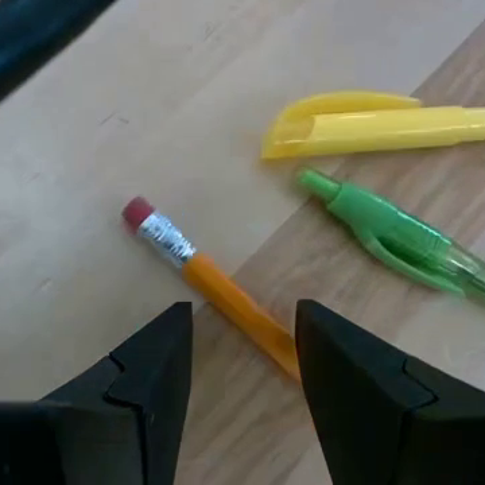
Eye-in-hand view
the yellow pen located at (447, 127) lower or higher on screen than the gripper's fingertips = higher
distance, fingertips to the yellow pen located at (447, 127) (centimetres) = 8
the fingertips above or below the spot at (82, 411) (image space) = above
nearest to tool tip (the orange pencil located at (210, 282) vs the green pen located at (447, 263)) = orange pencil
